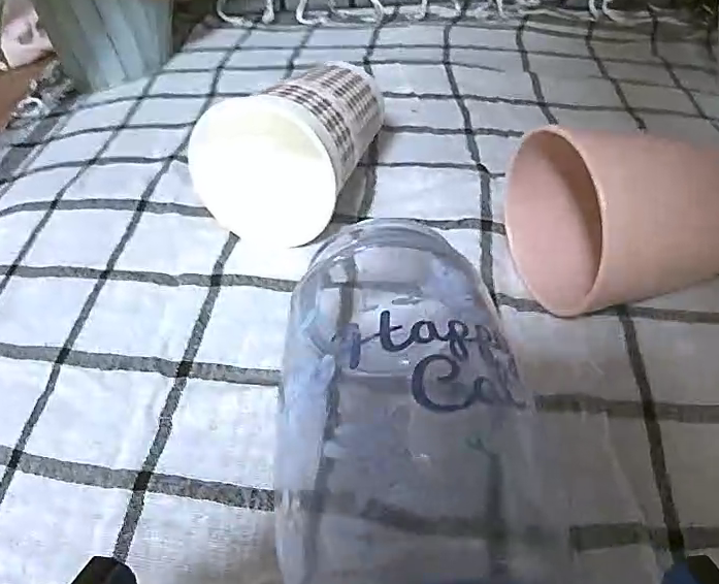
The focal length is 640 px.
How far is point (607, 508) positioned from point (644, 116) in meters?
0.305

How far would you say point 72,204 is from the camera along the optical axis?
0.338 meters

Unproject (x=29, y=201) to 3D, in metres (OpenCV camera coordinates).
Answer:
(-0.201, -0.061, 0.349)

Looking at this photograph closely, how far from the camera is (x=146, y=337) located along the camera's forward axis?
254 millimetres

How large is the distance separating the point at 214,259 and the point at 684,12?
0.504 m

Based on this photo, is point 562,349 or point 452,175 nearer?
point 562,349

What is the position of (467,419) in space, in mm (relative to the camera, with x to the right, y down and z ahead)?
(22, 26, 128)

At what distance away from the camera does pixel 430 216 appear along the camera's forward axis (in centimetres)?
30.4

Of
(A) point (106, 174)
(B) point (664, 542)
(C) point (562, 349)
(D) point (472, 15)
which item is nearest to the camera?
(B) point (664, 542)

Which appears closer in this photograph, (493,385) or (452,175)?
(493,385)

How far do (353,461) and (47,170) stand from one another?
13.61 inches

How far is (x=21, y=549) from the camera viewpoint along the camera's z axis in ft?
0.592

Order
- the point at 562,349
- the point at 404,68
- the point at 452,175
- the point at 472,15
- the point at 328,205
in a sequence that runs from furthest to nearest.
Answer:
the point at 472,15 > the point at 404,68 > the point at 452,175 > the point at 328,205 > the point at 562,349

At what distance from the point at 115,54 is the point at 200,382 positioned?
371 mm

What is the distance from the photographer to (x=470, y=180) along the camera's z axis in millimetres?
325

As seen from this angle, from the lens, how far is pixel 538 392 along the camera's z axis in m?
0.217

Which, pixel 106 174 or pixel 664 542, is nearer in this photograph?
pixel 664 542

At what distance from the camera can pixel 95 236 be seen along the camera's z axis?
1.030 feet

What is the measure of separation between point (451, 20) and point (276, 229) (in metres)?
0.359

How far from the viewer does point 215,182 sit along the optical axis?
11.33 inches

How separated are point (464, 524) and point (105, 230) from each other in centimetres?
26.6

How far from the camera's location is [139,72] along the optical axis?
50.1 centimetres

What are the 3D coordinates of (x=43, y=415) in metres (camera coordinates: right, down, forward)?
(-0.125, 0.045, 0.225)
